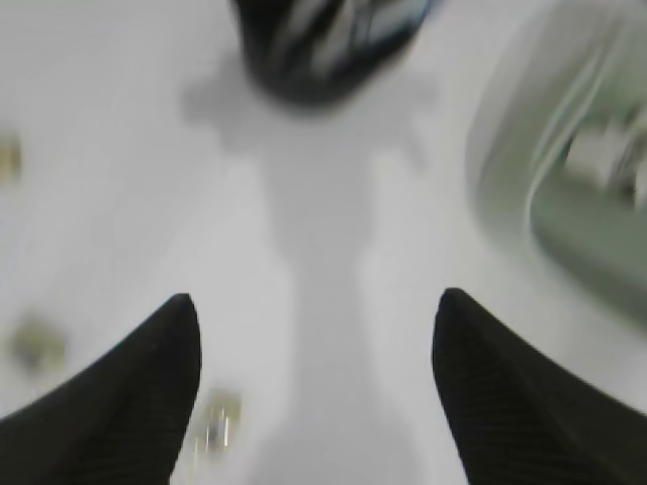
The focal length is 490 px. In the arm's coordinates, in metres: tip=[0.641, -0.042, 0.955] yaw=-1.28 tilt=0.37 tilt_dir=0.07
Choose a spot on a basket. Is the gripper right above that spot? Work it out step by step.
Basket: at (576, 191)
Going straight down, the gripper lands at: (290, 247)
Gap right in the image ≈ 0.180 m
Gap up in the image ≈ 0.032 m
Image right, in the arm's axes = (cos(yaw), sin(yaw)) = (cos(-1.28), sin(-1.28)) = (0.287, -0.958)
Image up, in the arm's axes = (-sin(yaw), cos(yaw)) = (0.958, 0.287)
Move = gap right · image right + gap up · image up = 0.180 · (0.287, -0.958) + 0.032 · (0.958, 0.287) = (0.082, -0.163) m
Goal = tip + move = (0.641, -0.042) + (0.082, -0.163) = (0.723, -0.205) m
Length of the move = √(0.082² + (-0.163)²) = 0.182 m
Lined up (within 0.02 m)? 0.182 ≥ 0.02, so no
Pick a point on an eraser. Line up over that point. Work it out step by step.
Eraser: at (215, 418)
Going straight down, the gripper lands at: (290, 247)
Gap right in the image ≈ -0.045 m
Gap up in the image ≈ -0.102 m
Image right, in the arm's axes = (cos(yaw), sin(yaw)) = (cos(-1.28), sin(-1.28)) = (0.287, -0.958)
Image up, in the arm's axes = (-sin(yaw), cos(yaw)) = (0.958, 0.287)
Move = gap right · image right + gap up · image up = -0.045 · (0.287, -0.958) + (-0.102) · (0.958, 0.287) = (-0.111, 0.014) m
Goal = tip + move = (0.641, -0.042) + (-0.111, 0.014) = (0.530, -0.028) m
Length of the move = √((-0.111)² + 0.014²) = 0.112 m
Lined up to begin with (within 0.02 m)? 0.112 ≥ 0.02, so no
